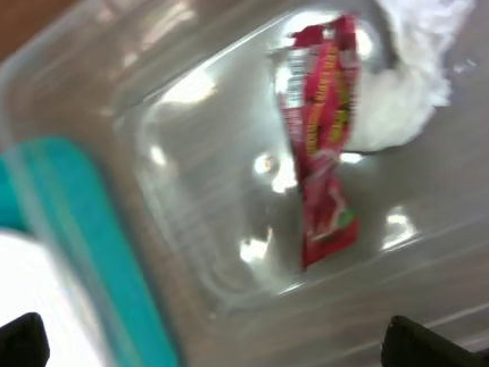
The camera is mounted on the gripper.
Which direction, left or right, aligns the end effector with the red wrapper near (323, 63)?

right

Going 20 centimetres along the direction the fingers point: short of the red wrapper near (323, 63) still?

no

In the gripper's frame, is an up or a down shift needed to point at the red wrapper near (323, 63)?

up

